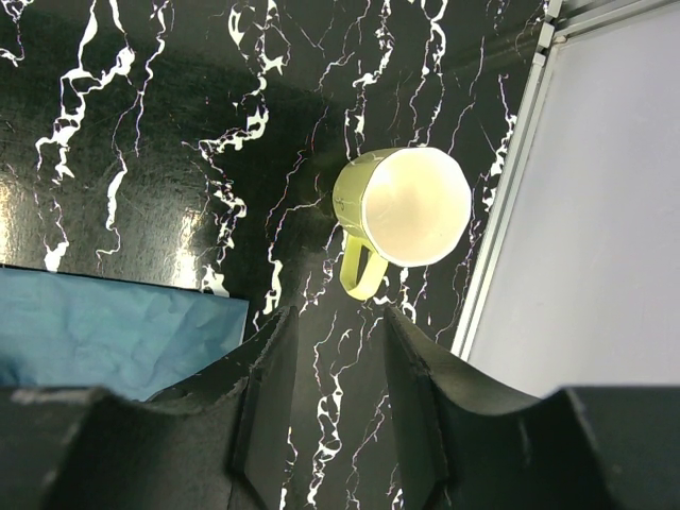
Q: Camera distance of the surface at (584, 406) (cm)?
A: Roughly 3.3 cm.
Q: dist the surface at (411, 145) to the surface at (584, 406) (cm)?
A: It comes to 38.3 cm.
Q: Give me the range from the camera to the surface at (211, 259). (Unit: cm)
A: Depth: 36.5 cm.
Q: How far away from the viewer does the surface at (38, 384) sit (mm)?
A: 346 mm or so.
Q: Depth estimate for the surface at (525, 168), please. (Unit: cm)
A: Depth: 46.7 cm.
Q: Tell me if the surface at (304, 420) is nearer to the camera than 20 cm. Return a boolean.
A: false
